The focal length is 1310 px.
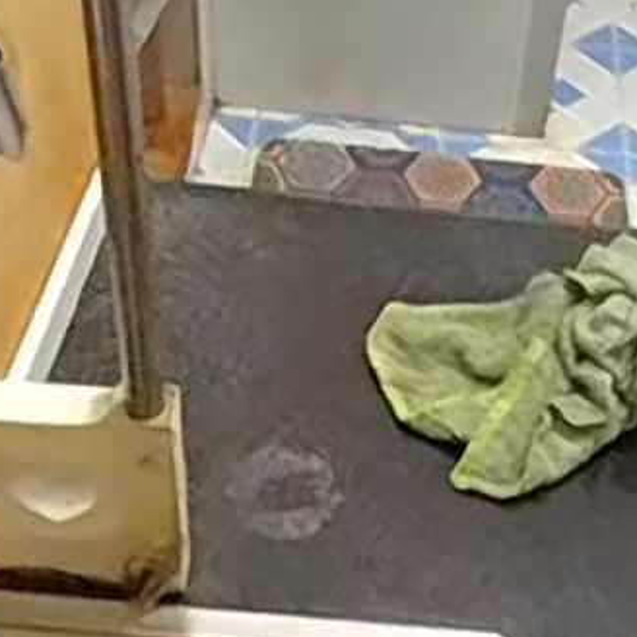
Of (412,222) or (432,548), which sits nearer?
(432,548)

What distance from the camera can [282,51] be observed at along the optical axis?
206.4 centimetres

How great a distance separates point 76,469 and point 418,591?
6.89 inches

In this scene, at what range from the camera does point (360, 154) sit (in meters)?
2.064

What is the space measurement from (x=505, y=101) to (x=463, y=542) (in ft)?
5.090

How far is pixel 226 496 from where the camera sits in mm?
667

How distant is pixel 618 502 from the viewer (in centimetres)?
67.4

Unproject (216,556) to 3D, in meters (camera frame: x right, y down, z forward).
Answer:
(-0.048, 0.112, 0.638)

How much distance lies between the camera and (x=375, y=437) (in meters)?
0.689

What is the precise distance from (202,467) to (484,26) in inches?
57.53

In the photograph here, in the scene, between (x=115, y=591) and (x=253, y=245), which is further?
(x=253, y=245)

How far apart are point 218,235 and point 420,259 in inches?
4.87

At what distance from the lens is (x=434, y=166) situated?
2.040 meters

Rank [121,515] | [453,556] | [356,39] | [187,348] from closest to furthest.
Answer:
1. [121,515]
2. [453,556]
3. [187,348]
4. [356,39]

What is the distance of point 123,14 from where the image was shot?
41.0cm

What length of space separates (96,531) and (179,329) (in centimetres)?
17.7

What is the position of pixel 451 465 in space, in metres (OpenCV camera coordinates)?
(0.068, 0.074, 0.673)

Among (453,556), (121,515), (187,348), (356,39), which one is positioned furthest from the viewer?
(356,39)

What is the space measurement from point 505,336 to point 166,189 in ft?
0.785

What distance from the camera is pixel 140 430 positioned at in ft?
1.799

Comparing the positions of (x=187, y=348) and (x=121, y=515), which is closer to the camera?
(x=121, y=515)

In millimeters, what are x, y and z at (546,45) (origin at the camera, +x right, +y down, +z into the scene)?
(377, -451, 2118)

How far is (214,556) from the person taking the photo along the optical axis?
63.7cm
